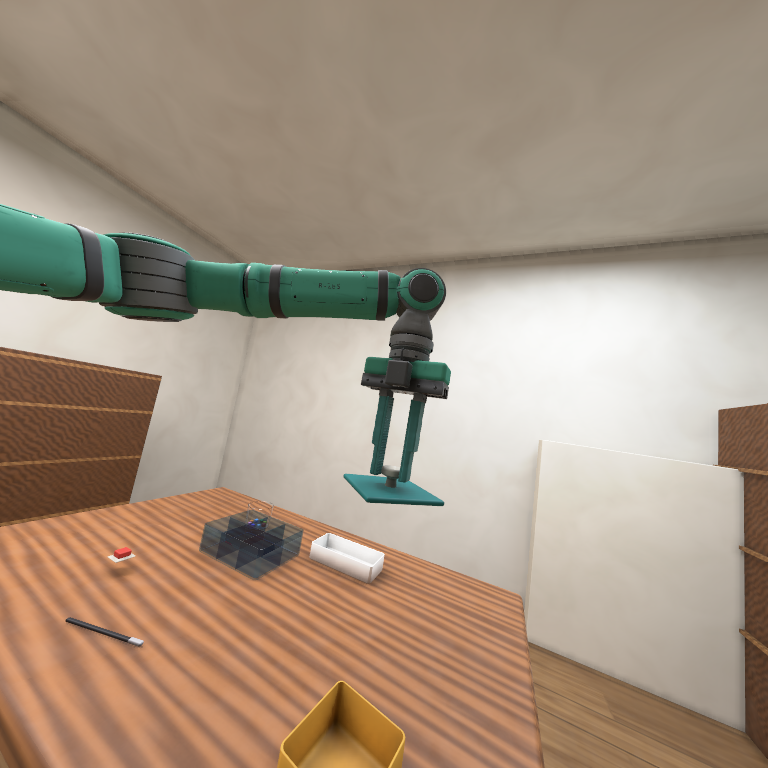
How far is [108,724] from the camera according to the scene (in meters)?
0.380

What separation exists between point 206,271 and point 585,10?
1.680m

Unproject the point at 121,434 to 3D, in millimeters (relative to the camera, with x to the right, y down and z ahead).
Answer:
(-1794, 345, 1880)

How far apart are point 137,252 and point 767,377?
2.975 metres

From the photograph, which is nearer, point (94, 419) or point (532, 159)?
point (532, 159)

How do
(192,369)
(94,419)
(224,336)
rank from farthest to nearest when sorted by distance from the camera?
(224,336), (192,369), (94,419)

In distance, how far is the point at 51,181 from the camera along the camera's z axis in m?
1.934

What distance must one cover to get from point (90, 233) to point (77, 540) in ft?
3.130

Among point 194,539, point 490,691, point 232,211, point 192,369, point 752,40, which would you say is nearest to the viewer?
point 490,691

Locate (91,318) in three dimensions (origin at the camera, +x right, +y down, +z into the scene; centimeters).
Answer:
(-232.0, -51.9, 218.2)

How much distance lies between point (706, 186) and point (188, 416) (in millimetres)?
4393

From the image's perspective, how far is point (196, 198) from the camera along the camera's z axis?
2.323 m

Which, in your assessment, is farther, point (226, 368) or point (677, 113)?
point (226, 368)

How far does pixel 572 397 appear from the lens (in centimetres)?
205.7

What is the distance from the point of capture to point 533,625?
1714 mm

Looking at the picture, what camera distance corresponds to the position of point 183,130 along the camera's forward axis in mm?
1726

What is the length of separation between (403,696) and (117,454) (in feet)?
7.582

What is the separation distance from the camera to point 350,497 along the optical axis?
8.540ft

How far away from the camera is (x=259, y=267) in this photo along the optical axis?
40.4 cm

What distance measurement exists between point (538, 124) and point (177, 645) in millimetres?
2314

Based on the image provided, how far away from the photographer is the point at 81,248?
28.3 centimetres

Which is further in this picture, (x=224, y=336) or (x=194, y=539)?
(x=224, y=336)

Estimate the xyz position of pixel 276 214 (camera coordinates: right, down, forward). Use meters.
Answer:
(-0.924, -1.457, 2.365)
